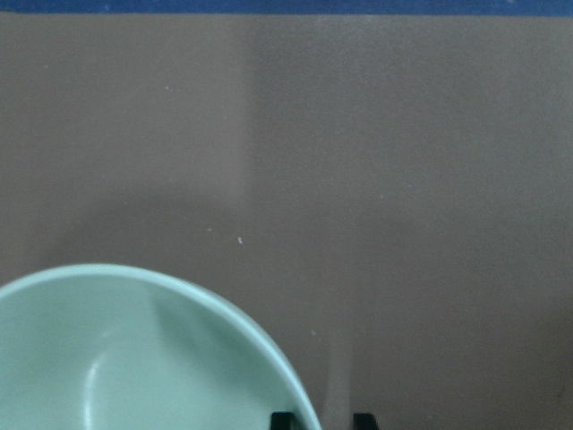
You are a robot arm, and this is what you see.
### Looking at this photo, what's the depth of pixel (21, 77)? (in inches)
7.5 inches.

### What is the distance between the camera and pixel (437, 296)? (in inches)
6.4 inches.

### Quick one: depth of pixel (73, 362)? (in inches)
6.6 inches.

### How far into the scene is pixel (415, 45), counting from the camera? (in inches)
6.6 inches.

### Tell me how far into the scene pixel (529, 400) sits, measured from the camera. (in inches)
6.1 inches.

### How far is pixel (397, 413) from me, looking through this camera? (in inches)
6.4 inches.

